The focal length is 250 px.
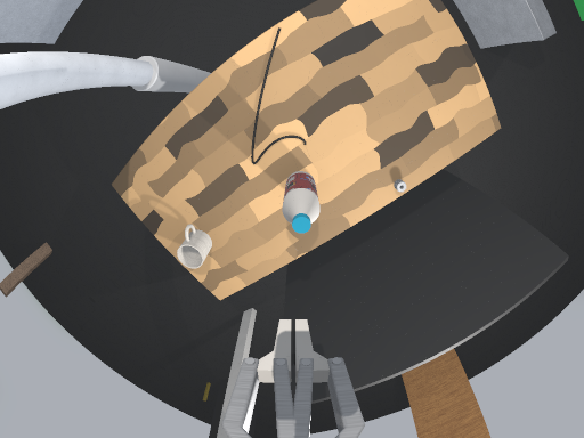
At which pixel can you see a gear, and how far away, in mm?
[399, 185], 540 mm

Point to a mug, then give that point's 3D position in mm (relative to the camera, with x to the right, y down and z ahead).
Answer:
(197,242), at (-238, 59, 588)

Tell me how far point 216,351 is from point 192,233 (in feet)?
6.900

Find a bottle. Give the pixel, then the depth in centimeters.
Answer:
(300, 201), 41.8 centimeters

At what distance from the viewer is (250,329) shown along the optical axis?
1.656 meters

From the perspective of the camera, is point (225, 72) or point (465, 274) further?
point (465, 274)

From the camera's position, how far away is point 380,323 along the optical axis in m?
0.711

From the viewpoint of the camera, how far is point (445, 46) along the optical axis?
0.399 metres

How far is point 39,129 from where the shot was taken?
1.175 meters

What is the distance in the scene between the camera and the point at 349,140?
20.54 inches

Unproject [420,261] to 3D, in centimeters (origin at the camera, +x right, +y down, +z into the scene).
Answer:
(46.5, 15.5, 79.8)

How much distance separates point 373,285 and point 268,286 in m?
1.020

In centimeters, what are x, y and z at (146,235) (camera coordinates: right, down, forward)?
(-106.2, 12.1, 157.5)

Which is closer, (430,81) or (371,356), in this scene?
(430,81)

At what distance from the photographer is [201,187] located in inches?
22.82

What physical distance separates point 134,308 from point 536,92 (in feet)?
12.935

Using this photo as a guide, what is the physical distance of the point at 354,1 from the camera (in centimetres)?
37.5

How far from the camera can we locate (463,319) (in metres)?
0.521

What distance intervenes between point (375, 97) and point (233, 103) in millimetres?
315

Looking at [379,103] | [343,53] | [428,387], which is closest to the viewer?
[343,53]
